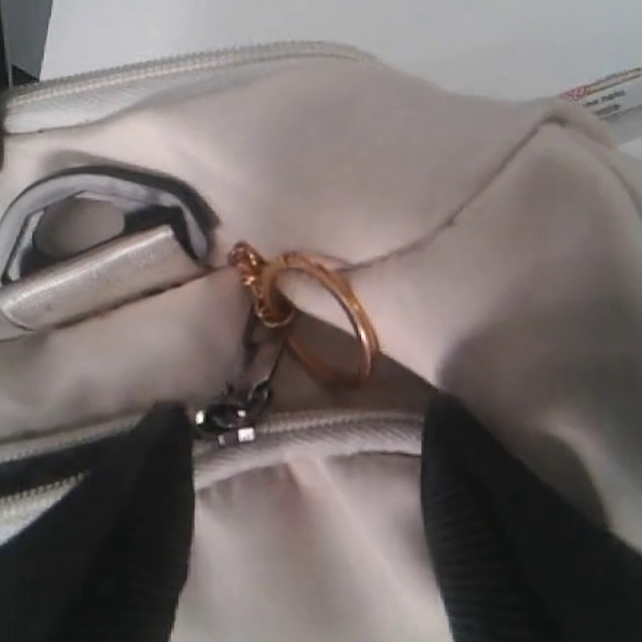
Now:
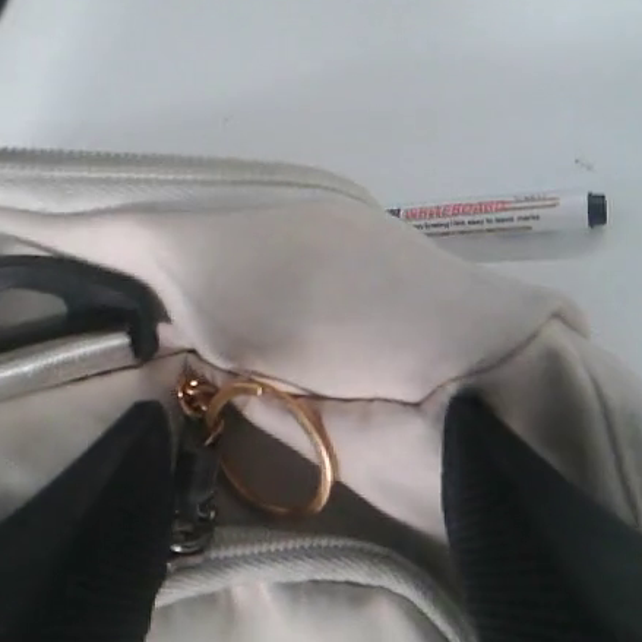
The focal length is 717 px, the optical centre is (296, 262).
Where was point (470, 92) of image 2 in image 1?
out of view
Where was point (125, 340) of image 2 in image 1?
[168, 232]
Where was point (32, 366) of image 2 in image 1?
[96, 266]
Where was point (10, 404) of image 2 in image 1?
[93, 311]
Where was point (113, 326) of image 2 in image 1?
[159, 223]
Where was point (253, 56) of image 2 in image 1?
[324, 27]
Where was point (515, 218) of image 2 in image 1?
[599, 99]
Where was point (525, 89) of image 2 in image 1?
out of view
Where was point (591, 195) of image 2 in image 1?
out of view
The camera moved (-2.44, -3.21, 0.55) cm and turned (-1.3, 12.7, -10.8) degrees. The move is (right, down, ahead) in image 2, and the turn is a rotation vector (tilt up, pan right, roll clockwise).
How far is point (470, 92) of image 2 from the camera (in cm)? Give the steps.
Match in image 1: out of view, so can't triangulate
Depth ≈ 33.6 cm
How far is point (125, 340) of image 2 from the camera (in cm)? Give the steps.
Match in image 1: (168, 232)
Lens distortion: small
Corrected for the turn = (168, 232) rotated by (1.3, -12.7, 10.8) degrees = (5, 172)
Disparity in y = 172 - 340 = -168 px
Pixels from centre = 172 - 262 = -90 px
Depth = (focal length * move down - pixels from centre * move ahead) / disparity = (717 * (-3.21) - (-90) * 0.55) / (-168) = (-2301.57 - (-49.5)) / (-168) = -2252.07 / (-168) = 13.4 cm
